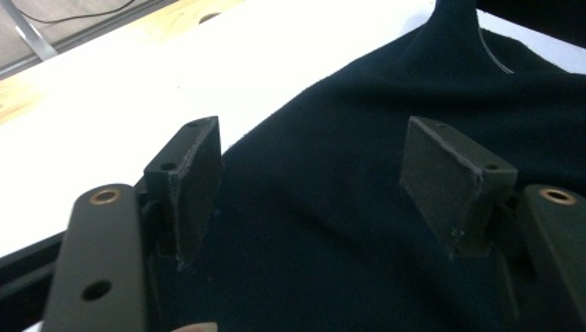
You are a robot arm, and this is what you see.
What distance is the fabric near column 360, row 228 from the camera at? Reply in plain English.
The camera sees the fabric near column 360, row 228 at a depth of 0.209 meters.
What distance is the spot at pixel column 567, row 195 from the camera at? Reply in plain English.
The camera sees the spot at pixel column 567, row 195 at a depth of 0.071 meters.
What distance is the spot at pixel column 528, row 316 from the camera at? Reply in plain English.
The camera sees the spot at pixel column 528, row 316 at a depth of 0.060 meters.
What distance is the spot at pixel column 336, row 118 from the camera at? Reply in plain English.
The camera sees the spot at pixel column 336, row 118 at a depth of 0.271 meters.
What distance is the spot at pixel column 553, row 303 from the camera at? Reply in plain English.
The camera sees the spot at pixel column 553, row 303 at a depth of 0.053 meters.
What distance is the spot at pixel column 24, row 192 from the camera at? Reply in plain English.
The camera sees the spot at pixel column 24, row 192 at a depth of 0.235 meters.
